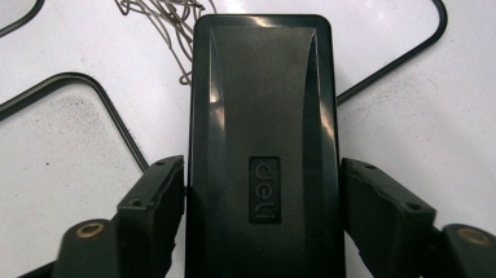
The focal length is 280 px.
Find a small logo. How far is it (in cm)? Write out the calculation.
Position in the image: (264, 167)
Opposite edges: (264, 157), (264, 223)
Size in pixels = 223 - 157 = 66 px
Physical size ≈ 1.8 cm
Distance from the camera = focal length × physical size / size in pixels = 280 × 1.8 / 66 = 7.6 cm
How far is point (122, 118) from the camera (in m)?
0.127
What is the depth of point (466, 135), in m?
0.122
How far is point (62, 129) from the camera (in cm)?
13.1
